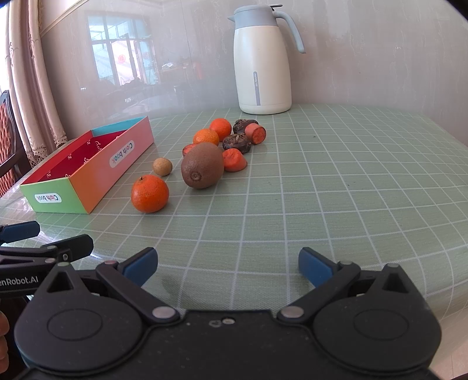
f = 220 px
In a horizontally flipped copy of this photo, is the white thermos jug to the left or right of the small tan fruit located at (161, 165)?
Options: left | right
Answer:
left
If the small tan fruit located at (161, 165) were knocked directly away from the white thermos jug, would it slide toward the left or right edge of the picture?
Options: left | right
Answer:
left
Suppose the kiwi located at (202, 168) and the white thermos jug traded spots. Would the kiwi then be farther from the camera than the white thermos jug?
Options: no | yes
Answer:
yes
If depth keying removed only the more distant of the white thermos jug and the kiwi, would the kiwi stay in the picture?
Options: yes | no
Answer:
yes
